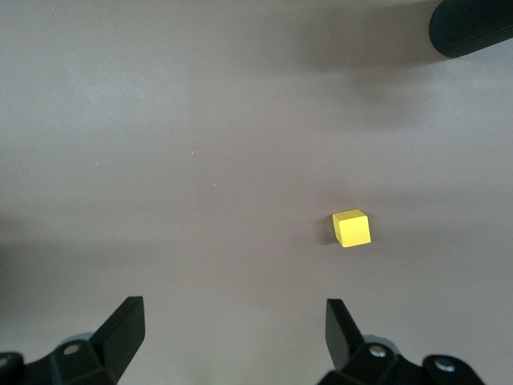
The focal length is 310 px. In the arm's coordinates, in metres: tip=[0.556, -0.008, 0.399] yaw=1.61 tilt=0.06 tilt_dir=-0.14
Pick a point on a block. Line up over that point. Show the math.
Block: pixel (349, 224)
Spot straight below the gripper: (252, 188)
Offset right in the image ~ 0.166 m
Offset up in the image ~ -0.057 m
Image right, in the arm's axes = (cos(yaw), sin(yaw)) = (cos(1.61), sin(1.61)) = (-0.039, 0.999)
Image up, in the arm's axes = (-sin(yaw), cos(yaw)) = (-0.999, -0.039)
Move = offset right * image right + offset up * image up = 0.166 * (-0.039, 0.999) + (-0.057) * (-0.999, -0.039) = (0.050, 0.168) m
Goal = tip + move = (0.556, -0.008) + (0.050, 0.168) = (0.606, 0.160) m
Length of the move = sqrt(0.050**2 + 0.168**2) = 0.175 m
Already lined up (within 0.02 m)? 0.175 >= 0.02, so no
